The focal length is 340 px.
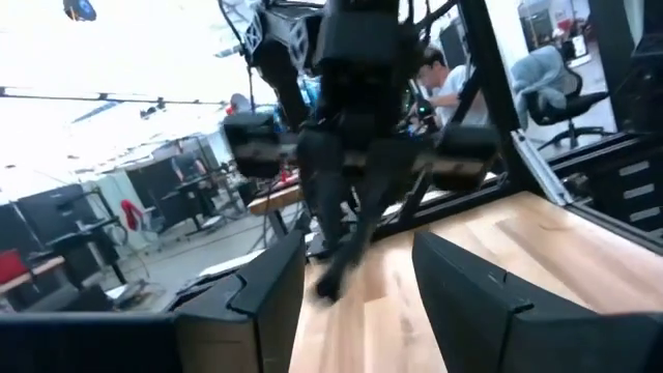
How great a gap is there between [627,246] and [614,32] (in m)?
2.808

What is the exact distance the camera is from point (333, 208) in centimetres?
20.1

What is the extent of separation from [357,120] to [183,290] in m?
0.669

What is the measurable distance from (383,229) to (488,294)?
579 millimetres

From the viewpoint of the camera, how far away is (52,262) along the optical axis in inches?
121.13

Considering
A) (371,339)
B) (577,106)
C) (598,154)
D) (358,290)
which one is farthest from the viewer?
(577,106)

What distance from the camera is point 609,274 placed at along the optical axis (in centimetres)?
33.3

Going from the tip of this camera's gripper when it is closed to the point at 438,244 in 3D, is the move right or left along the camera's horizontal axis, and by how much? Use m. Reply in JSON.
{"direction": "right", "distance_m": 0.019}

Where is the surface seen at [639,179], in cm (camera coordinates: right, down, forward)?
(52.2, -1.6, 56.6)

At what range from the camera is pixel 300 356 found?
1.302 ft

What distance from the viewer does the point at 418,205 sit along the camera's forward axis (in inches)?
24.74

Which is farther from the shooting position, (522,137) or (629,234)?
(522,137)

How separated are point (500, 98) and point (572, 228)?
0.247m

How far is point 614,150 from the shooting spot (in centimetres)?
56.4

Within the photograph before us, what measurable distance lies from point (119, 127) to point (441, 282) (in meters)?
5.221

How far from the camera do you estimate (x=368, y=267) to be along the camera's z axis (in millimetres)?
551

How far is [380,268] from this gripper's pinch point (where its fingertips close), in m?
0.438

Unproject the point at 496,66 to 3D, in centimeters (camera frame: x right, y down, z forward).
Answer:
(27.3, -20.4, 55.6)

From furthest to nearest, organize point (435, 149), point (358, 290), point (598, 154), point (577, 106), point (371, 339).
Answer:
point (577, 106) → point (598, 154) → point (358, 290) → point (371, 339) → point (435, 149)

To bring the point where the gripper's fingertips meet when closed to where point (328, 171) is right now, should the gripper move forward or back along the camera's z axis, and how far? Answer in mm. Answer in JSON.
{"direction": "forward", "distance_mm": 101}

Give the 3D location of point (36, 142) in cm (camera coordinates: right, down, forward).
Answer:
(-337.0, -53.1, 376.7)

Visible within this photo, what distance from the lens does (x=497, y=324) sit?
0.206 ft

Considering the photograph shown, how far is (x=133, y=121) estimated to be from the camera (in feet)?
14.676

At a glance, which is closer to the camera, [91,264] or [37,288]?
[37,288]

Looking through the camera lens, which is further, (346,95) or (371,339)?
(371,339)

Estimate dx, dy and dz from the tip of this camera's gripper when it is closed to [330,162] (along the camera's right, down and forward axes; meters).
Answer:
(-0.012, -0.036, 0.102)

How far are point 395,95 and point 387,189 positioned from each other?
62 millimetres
